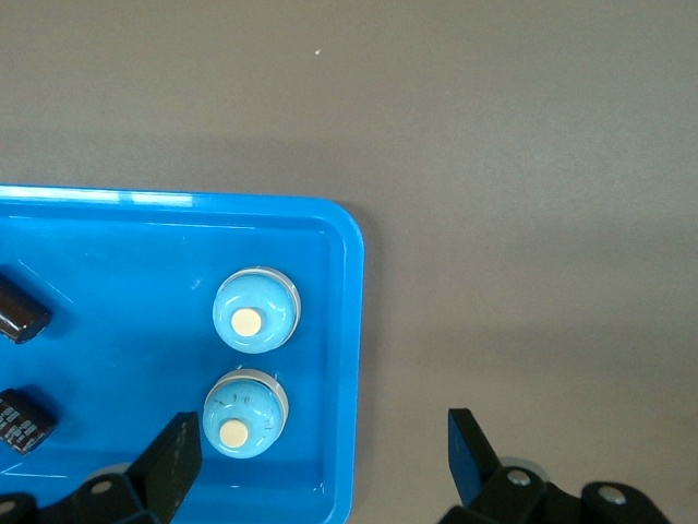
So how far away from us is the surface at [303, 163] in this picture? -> I'd estimate 0.313 m.
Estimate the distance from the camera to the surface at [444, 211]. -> I'd say 0.315 m.
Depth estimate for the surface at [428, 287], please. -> About 0.324 m.
